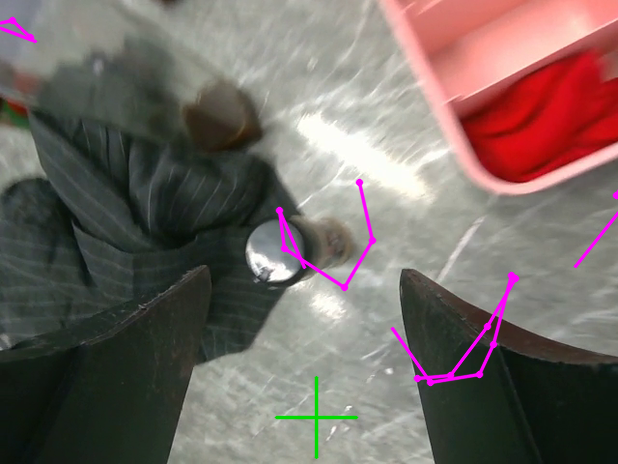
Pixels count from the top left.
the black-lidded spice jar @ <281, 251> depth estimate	21 cm.
